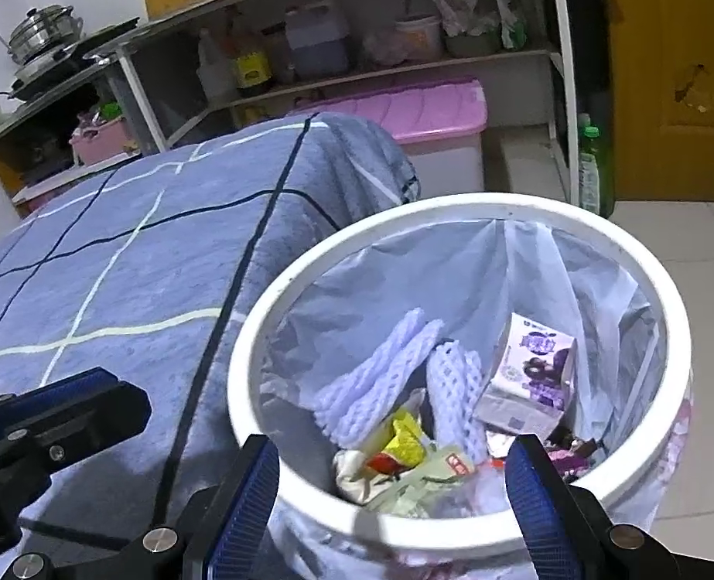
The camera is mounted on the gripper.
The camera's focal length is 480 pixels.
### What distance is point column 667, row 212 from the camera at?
about 102.8 cm

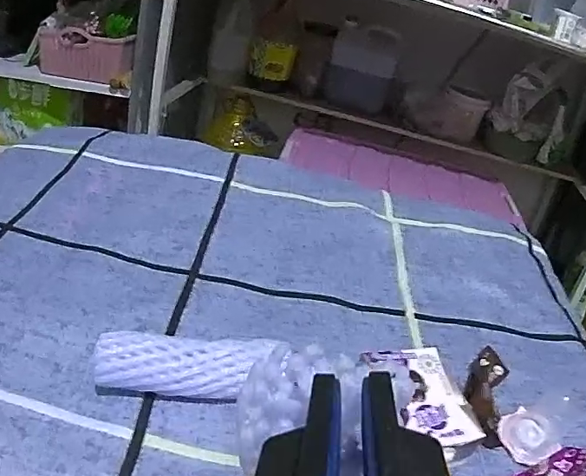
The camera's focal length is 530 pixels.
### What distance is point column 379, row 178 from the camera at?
about 112.2 cm

